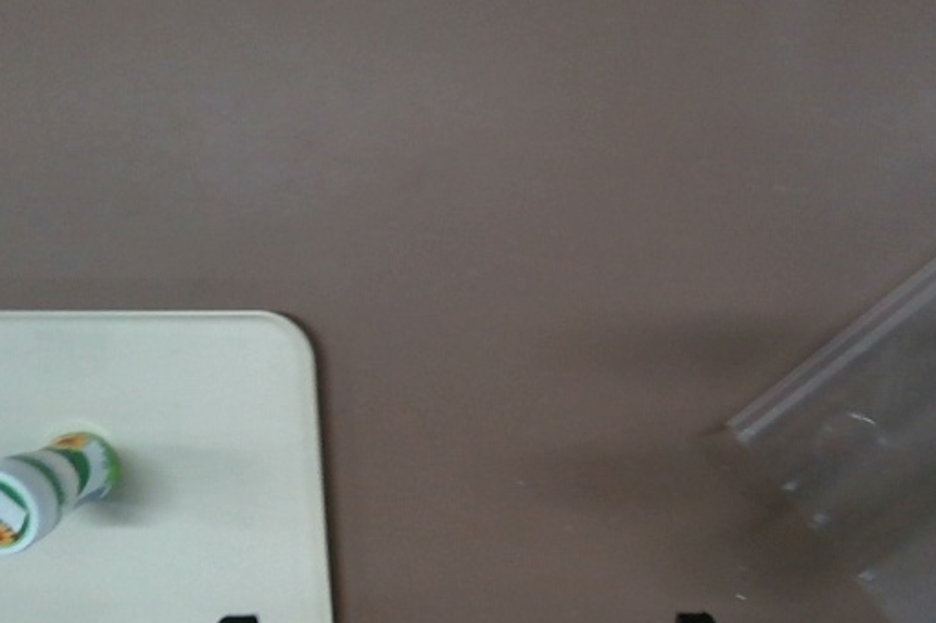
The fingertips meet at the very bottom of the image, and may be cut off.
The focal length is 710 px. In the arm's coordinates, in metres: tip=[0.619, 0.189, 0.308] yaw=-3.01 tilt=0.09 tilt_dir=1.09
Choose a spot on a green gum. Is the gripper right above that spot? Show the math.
Green gum: pixel (32, 491)
Going straight down, the gripper lands at: (528, 360)
Offset right in the picture: about -0.292 m
Offset up in the picture: about -0.061 m
Picture right, in the arm's axes = (cos(yaw), sin(yaw)) = (cos(-3.01), sin(-3.01)) = (-0.991, -0.131)
Picture up, in the arm's axes = (-sin(yaw), cos(yaw)) = (0.131, -0.991)
Move = offset right * picture right + offset up * picture up = -0.292 * (-0.991, -0.131) + (-0.061) * (0.131, -0.991) = (0.281, 0.099) m
Goal = tip + move = (0.619, 0.189) + (0.281, 0.099) = (0.900, 0.288) m
Length of the move = sqrt(0.281^2 + 0.099^2) = 0.298 m
Lined up (within 0.02 m)? 0.298 >= 0.02, so no
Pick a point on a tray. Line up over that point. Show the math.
Tray: pixel (198, 394)
Going straight down, the gripper lands at: (528, 360)
Offset right in the picture: about -0.225 m
Offset up in the picture: about -0.021 m
Picture right, in the arm's axes = (cos(yaw), sin(yaw)) = (cos(-3.01), sin(-3.01)) = (-0.991, -0.131)
Picture up, in the arm's axes = (-sin(yaw), cos(yaw)) = (0.131, -0.991)
Move = offset right * picture right + offset up * picture up = -0.225 * (-0.991, -0.131) + (-0.021) * (0.131, -0.991) = (0.220, 0.050) m
Goal = tip + move = (0.619, 0.189) + (0.220, 0.050) = (0.839, 0.239) m
Length of the move = sqrt(0.220^2 + 0.050^2) = 0.226 m
Lined up before the move (within 0.02 m)? 0.226 >= 0.02, so no
